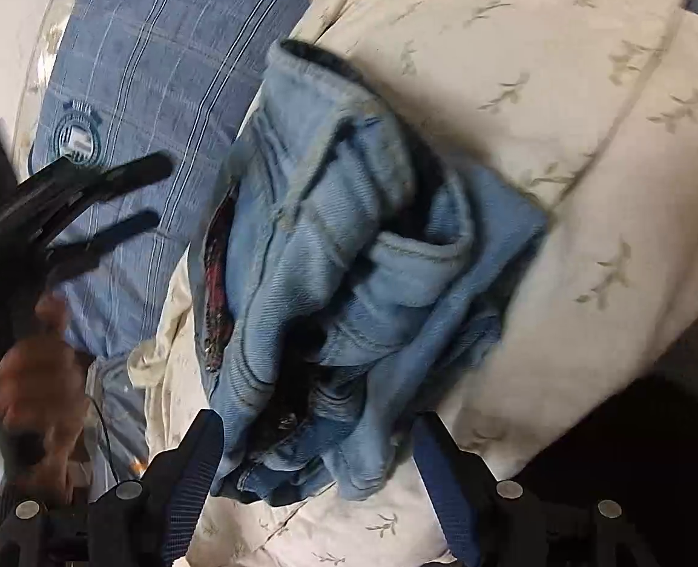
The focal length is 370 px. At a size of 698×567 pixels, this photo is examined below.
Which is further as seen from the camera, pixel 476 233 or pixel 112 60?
pixel 112 60

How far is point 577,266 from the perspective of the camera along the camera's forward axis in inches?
4.10

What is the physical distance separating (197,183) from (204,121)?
10.5cm

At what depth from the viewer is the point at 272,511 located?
0.23 m

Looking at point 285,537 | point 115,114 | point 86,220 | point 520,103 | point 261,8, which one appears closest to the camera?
point 520,103

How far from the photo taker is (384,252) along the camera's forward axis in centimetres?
10.6

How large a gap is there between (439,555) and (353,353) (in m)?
0.12

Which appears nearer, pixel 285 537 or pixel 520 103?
pixel 520 103

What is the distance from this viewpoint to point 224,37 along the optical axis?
0.42 m

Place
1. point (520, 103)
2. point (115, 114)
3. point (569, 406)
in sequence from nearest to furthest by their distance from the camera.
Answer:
point (569, 406)
point (520, 103)
point (115, 114)

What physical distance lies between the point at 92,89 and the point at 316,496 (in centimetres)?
66.1

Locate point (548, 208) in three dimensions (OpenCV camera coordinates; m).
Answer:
(0.067, -0.026, 0.111)

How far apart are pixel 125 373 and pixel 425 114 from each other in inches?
31.07

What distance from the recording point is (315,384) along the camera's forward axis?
12.9cm

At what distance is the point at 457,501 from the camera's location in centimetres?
7.4

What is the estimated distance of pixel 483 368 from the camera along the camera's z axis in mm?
127

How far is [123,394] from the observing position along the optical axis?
65.8 centimetres

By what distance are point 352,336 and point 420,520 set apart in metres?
0.09

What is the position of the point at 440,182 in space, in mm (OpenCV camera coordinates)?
(29, -32, 111)

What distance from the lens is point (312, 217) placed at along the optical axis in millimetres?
104

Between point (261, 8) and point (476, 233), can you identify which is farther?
point (261, 8)

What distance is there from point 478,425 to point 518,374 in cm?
2.5

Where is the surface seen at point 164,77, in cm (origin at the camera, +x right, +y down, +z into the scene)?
(-26.7, -32.2, 45.2)
